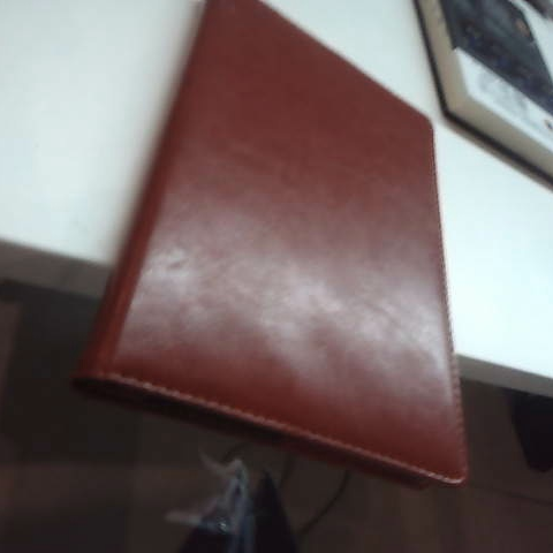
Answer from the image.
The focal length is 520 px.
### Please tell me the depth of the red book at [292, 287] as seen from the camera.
roughly 19.0 cm

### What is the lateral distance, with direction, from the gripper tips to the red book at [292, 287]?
0.5 cm to the right

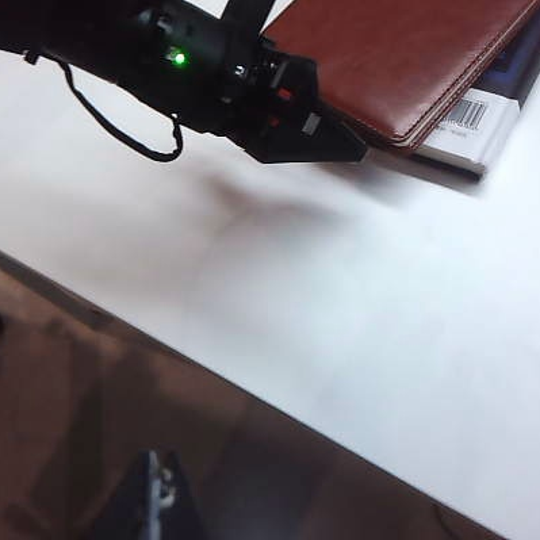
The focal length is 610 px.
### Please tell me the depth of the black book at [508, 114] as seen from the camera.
roughly 40.5 cm

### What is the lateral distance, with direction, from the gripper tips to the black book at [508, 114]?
19.7 cm to the right

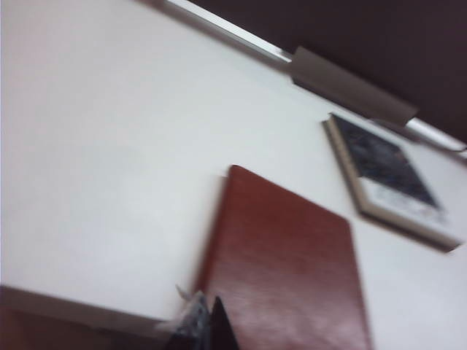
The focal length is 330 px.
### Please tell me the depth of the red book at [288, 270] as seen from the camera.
roughly 26.8 cm

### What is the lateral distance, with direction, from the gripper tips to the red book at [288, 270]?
4.7 cm to the right

